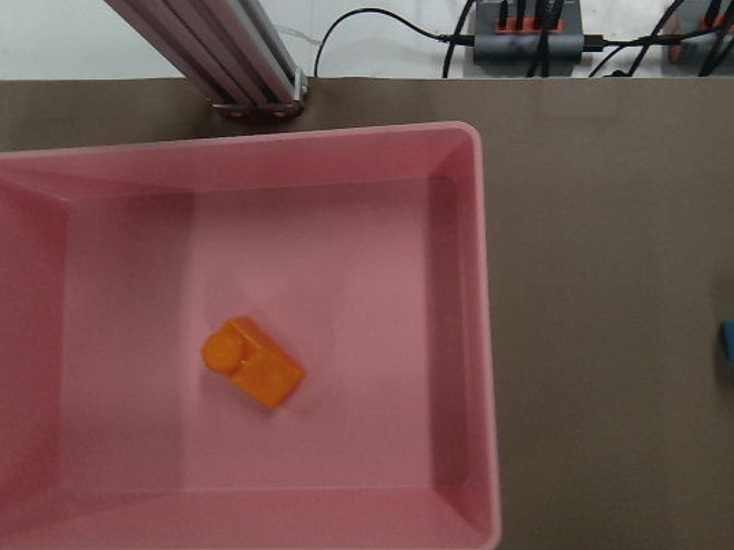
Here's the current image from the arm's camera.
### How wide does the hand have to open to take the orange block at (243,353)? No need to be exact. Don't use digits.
Four centimetres.

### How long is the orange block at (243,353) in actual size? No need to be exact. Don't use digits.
Seven centimetres.

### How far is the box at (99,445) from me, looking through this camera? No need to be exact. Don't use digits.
Forty-seven centimetres.

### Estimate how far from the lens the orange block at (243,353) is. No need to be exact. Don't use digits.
Forty-two centimetres.

